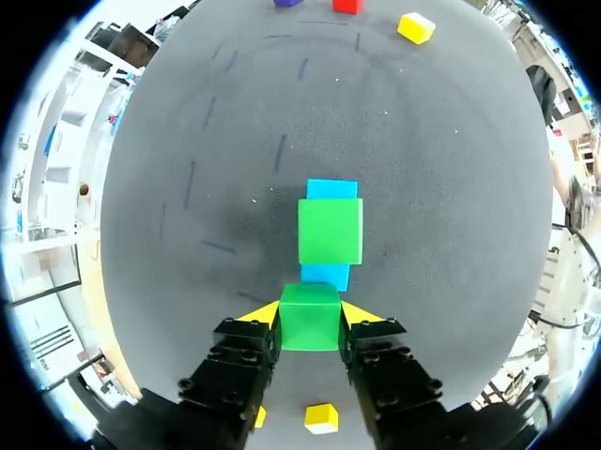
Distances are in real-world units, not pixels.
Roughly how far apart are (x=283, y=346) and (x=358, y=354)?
0.051 metres

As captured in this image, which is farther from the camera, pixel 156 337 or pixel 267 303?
pixel 156 337

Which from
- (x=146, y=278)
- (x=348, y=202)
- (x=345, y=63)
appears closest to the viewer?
(x=348, y=202)

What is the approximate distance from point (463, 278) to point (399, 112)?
16.1cm

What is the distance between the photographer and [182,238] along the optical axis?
0.531ft

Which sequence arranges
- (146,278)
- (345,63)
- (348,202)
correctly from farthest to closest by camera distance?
(146,278) > (345,63) > (348,202)

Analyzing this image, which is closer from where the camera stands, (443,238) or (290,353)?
(443,238)

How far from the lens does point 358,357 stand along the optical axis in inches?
2.41

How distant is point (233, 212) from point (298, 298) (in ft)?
0.311

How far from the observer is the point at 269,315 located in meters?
0.087

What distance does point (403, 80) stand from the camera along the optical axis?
13.1cm

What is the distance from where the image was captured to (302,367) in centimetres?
16.0

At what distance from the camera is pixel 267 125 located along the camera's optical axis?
0.482 feet

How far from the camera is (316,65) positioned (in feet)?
0.453

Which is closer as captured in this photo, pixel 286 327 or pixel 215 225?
pixel 286 327

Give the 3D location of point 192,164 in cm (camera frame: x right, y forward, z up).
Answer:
(-11.0, 15.6, 6.1)

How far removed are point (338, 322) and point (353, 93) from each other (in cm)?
17.2

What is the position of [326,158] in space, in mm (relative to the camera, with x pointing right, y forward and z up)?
(13, 145, 54)

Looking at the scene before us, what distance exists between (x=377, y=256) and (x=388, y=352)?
0.091 meters

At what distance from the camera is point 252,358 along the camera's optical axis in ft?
0.204

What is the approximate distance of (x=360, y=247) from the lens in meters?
0.089

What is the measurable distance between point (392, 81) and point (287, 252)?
7.20 inches

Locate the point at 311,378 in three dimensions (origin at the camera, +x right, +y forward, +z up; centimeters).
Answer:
(0.2, 16.0, -15.3)
